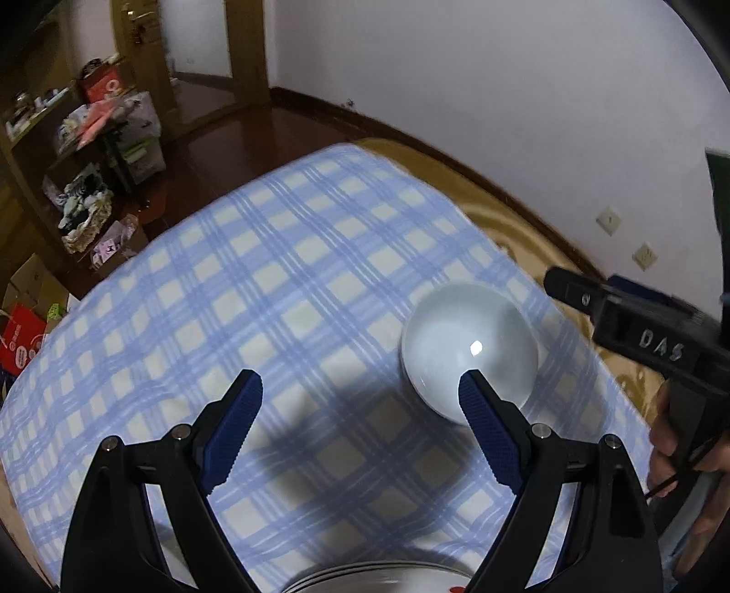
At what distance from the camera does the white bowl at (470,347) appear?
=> 235 mm
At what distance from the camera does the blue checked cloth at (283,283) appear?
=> 261 mm
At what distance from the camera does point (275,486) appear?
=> 167 mm
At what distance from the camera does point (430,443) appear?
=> 198 mm
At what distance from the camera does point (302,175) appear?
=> 344 mm
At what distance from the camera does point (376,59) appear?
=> 935 mm
